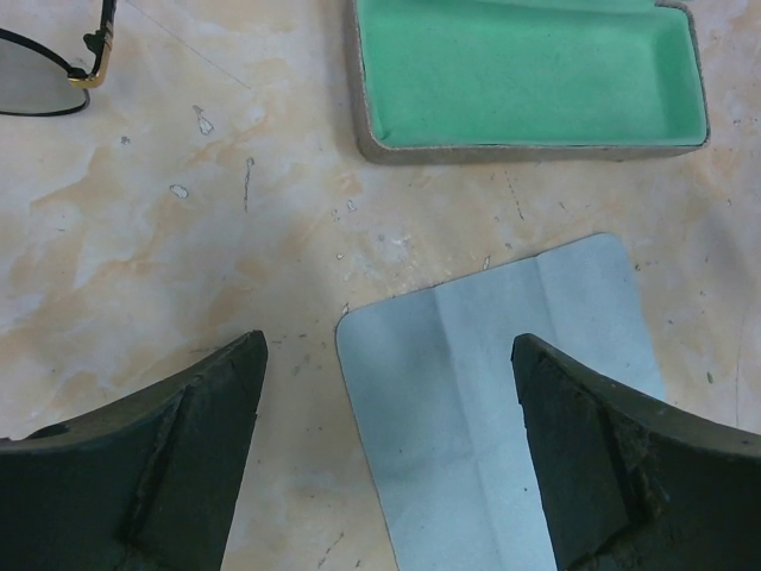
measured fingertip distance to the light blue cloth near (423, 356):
3 cm.
